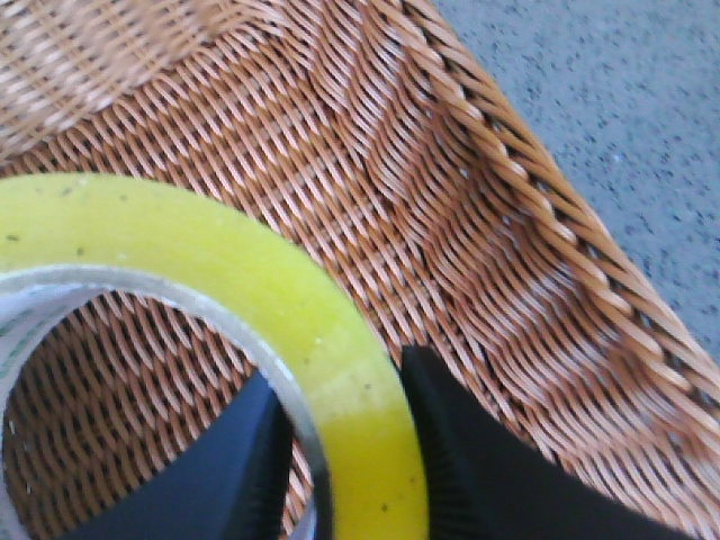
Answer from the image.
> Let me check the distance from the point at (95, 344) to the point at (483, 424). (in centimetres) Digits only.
18.2
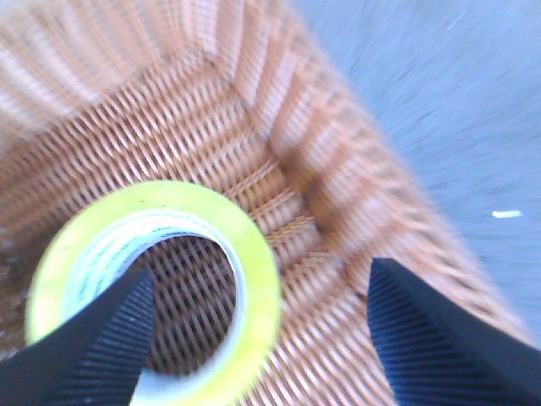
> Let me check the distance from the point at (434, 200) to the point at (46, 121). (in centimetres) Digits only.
25.3
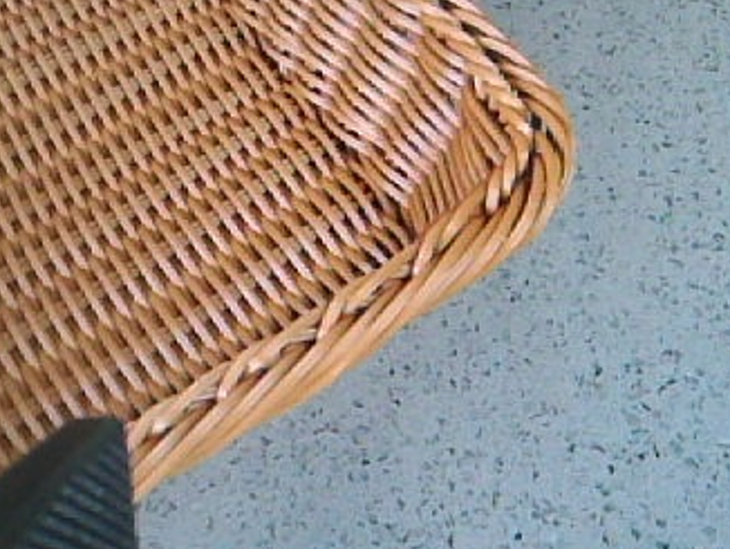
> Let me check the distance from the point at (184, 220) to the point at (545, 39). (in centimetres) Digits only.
12.9
